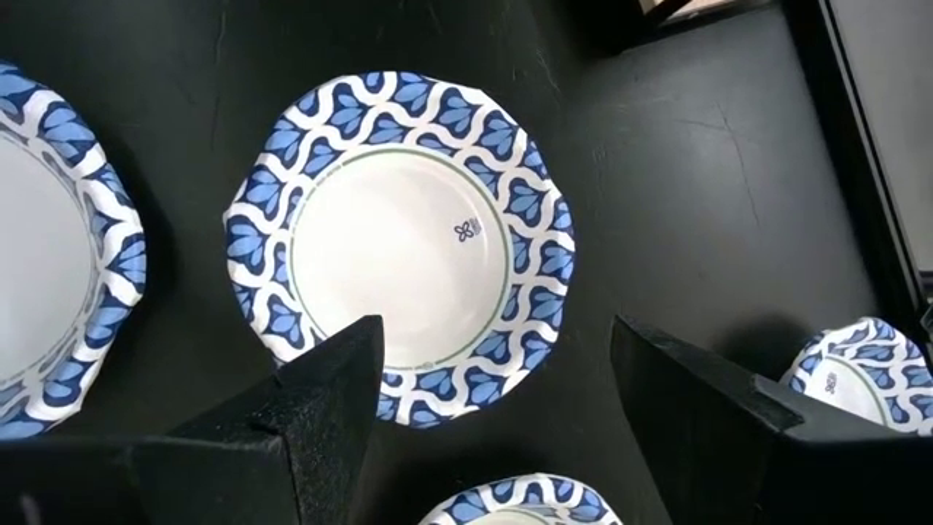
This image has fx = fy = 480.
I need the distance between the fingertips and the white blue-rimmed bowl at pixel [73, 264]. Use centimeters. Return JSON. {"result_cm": 23}
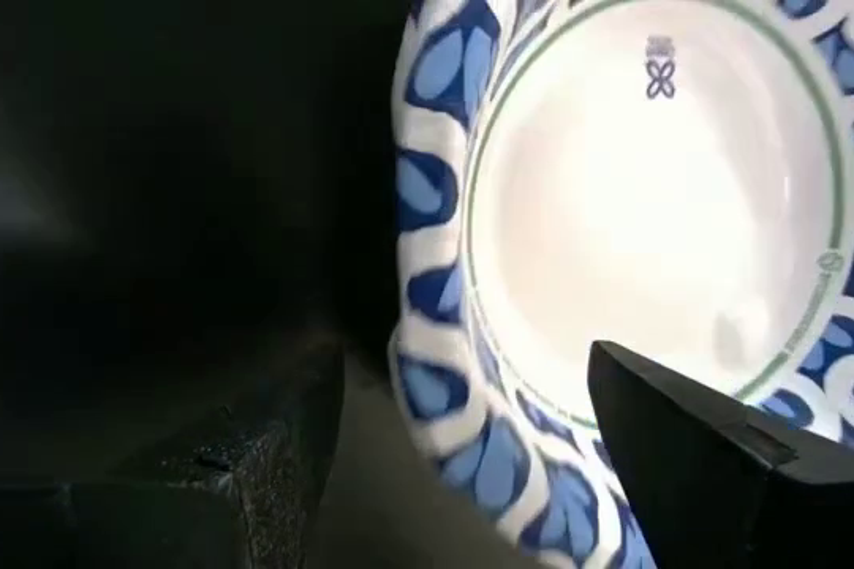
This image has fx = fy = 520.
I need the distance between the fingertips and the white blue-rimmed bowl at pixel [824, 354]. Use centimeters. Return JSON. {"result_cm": 13}
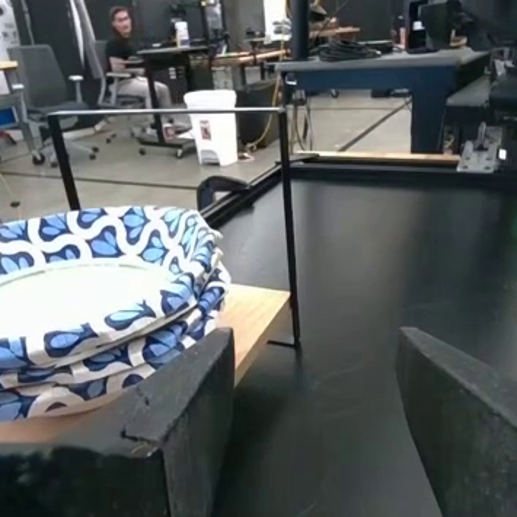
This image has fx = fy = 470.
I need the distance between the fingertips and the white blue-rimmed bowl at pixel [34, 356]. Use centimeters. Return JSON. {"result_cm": 15}
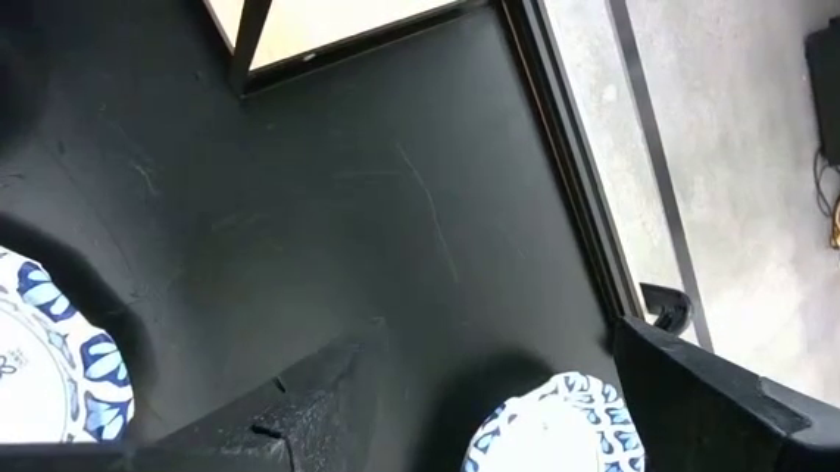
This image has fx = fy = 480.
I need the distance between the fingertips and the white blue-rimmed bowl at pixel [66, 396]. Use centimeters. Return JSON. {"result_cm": 25}
